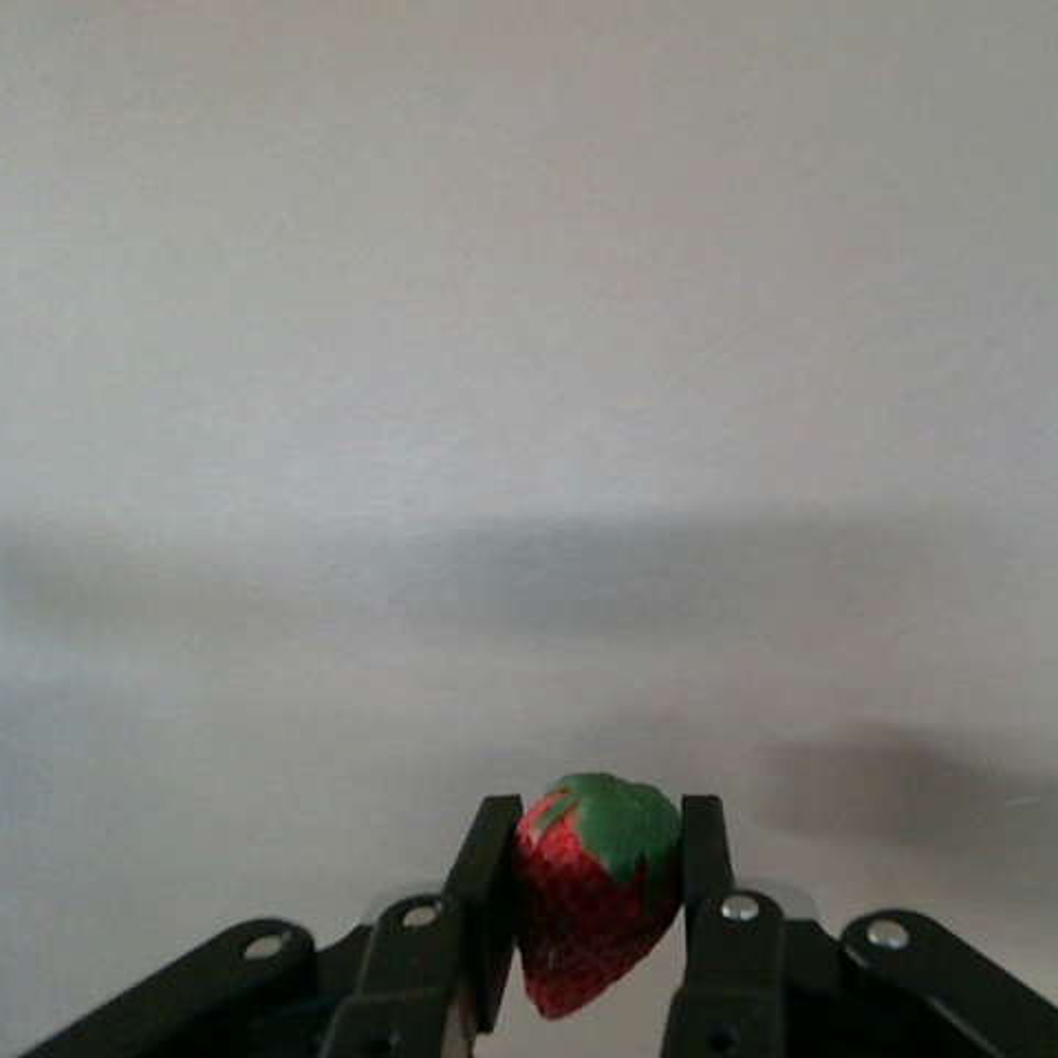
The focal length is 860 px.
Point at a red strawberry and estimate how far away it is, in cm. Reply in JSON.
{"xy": [591, 904], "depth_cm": 13.4}
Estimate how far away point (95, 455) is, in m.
0.297
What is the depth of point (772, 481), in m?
0.208
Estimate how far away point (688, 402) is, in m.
0.215
